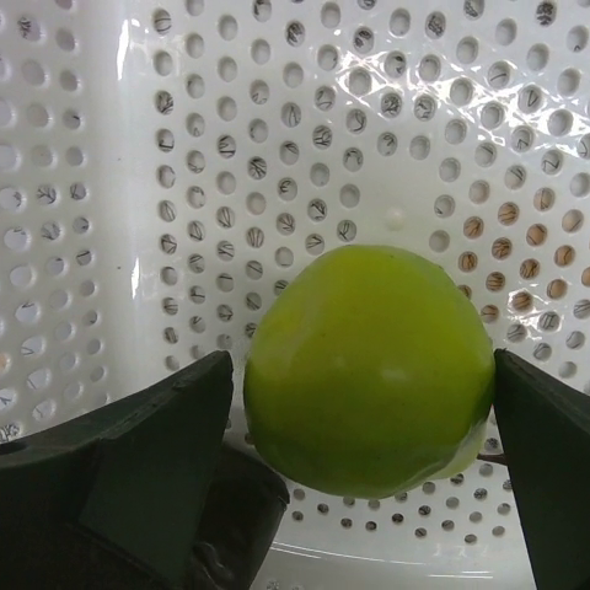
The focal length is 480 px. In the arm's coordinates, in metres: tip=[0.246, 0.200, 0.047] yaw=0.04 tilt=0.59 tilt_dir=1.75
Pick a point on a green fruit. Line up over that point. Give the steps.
Green fruit: pixel (369, 371)
Where the gripper would land: (360, 362)
Offset right in the image ≈ 0.004 m
Offset up in the image ≈ 0.010 m
Image right, in the arm's axes = (cos(yaw), sin(yaw)) = (cos(0.04), sin(0.04)) = (0.999, 0.040)
Image up, in the arm's axes = (-sin(yaw), cos(yaw)) = (-0.040, 0.999)
Move = offset right × image right + offset up × image up = 0.004 × (0.999, 0.040) + 0.010 × (-0.040, 0.999) = (0.004, 0.010) m
Target = tip + move = (0.246, 0.200) + (0.004, 0.010) = (0.250, 0.210) m
Distance to move = √(0.004² + 0.010²) = 0.011 m
Lined up before the move (within 0.02 m)? 0.011 < 0.02, so yes
